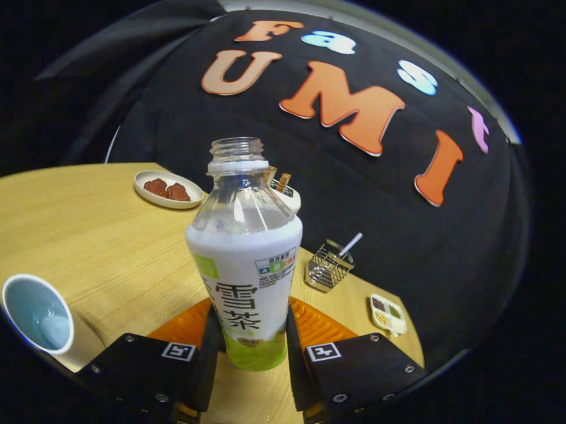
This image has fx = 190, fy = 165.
Prompt: depth from camera for the point at x=336, y=184
In inches, please.
Response: Roughly 21 inches.

Prompt: From where this photo was taken, how far away is the point at x=411, y=250, in inches?
Response: Roughly 21 inches from the viewpoint.

Prompt: What is the true 3D distance from the point at x=411, y=250 to the point at x=384, y=191, in inches?
Response: I get 10 inches.

Prompt: Determine whether the point at x=384, y=191 is located at a distance greater than 39 inches from the camera.
Response: no

Prompt: In this photo, does the point at x=246, y=254 lie less than 1.6 inches from the point the shot was taken from?
Response: no

